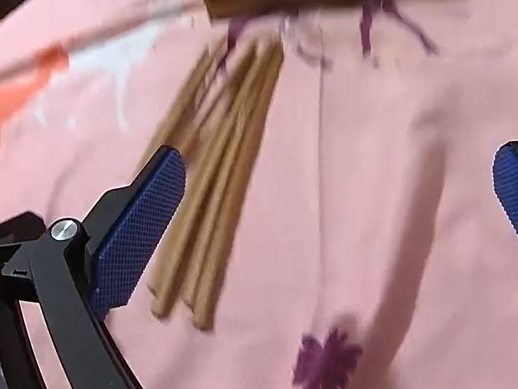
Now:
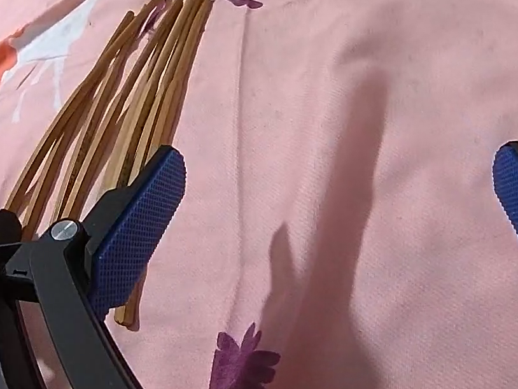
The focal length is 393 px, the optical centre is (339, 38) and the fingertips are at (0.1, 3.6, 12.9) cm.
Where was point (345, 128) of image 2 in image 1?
[414, 183]
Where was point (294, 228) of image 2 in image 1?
[370, 258]
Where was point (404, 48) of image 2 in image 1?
[462, 122]
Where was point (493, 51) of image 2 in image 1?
out of view
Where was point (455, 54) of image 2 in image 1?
[500, 130]
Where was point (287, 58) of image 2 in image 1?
[361, 119]
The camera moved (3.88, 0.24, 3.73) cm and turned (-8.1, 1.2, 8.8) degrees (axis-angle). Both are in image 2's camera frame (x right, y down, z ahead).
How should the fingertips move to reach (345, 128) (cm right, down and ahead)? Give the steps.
In image 1: (414, 183)
Lens distortion: too large to triangulate
Depth by eye ≈ 15.3 cm
Right of the camera = (x − centre x) × depth ÷ focal length = (345 − 339) × 15.3 ÷ 393 = 0.2 cm
Down from the camera = (y − centre y) × depth ÷ focal length = (128 − 38) × 15.3 ÷ 393 = 3.5 cm
Offset = (right, down, depth) − fingertips = (0.2, 3.5, 15.3) − (0.1, 3.6, 12.9) = (0.1, -0.1, 2.4) cm
Would closing now pinch that exact spot? no
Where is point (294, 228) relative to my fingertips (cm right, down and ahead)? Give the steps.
In image 1: (370, 258)
Lens distortion: too large to triangulate
Depth by eye ≈ 12.5 cm
Right of the camera ≈ -1.6 cm
Down from the camera ≈ 6.7 cm
Offset = (right, down, depth) − fingertips = (-1.6, 6.7, 12.5) − (0.1, 3.6, 12.9) = (-1.7, 3.1, -0.4) cm
Would closing now pinch that exact spot? no
